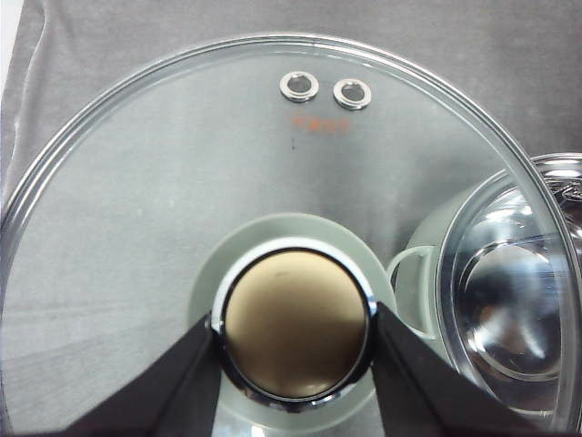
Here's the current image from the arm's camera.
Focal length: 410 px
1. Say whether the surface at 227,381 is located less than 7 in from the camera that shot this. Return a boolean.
True
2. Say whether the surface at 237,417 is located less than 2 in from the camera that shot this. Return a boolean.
False
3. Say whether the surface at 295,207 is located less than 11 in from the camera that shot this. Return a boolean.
False
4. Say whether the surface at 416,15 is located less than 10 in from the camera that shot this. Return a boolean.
False
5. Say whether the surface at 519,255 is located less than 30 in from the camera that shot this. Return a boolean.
True
